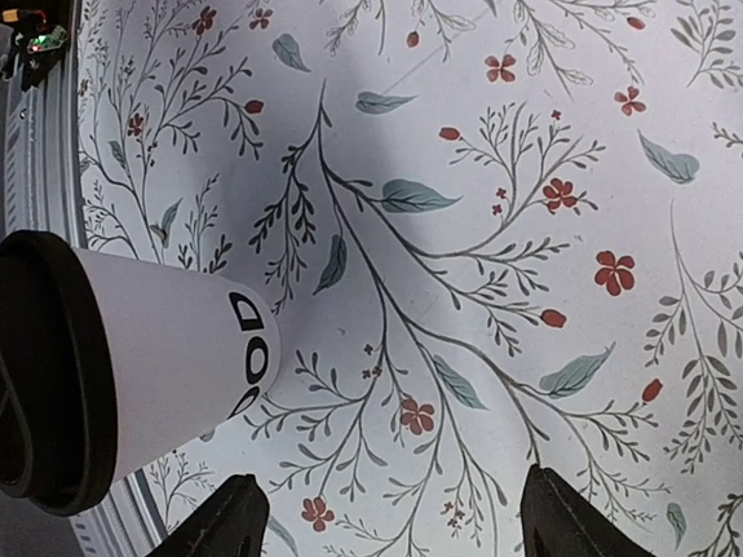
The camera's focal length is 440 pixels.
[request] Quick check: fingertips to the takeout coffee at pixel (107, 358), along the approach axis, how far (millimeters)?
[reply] 15
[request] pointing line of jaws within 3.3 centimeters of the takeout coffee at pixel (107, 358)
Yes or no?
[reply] no
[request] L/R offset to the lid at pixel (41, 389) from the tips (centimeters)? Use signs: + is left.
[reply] 8
